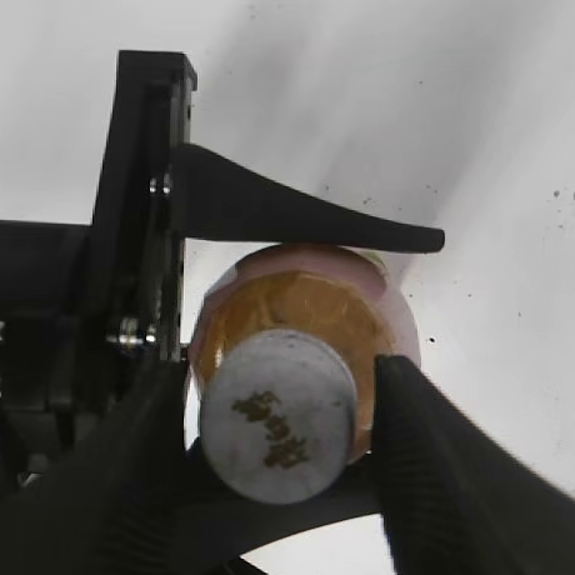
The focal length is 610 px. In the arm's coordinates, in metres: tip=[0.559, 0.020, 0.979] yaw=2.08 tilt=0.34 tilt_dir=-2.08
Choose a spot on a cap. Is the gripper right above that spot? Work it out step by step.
Cap: at (276, 419)
Going straight down, the gripper lands at: (279, 405)
Gap right in the picture ≈ 0.002 m
Gap up in the picture ≈ 0.002 m
Picture right, in the arm's axes = (cos(yaw), sin(yaw)) = (cos(2.08), sin(2.08)) = (-0.487, 0.873)
Picture up, in the arm's axes = (-sin(yaw), cos(yaw)) = (-0.873, -0.487)
Move = gap right * picture right + gap up * picture up = 0.002 * (-0.487, 0.873) + 0.002 * (-0.873, -0.487) = (-0.003, 0.001) m
New position = tip + move = (0.559, 0.020) + (-0.003, 0.001) = (0.556, 0.021) m
Length of the move = sqrt((-0.003)^2 + 0.001^2) = 0.003 m
Lined up (within 0.02 m)? 0.003 < 0.02, so yes
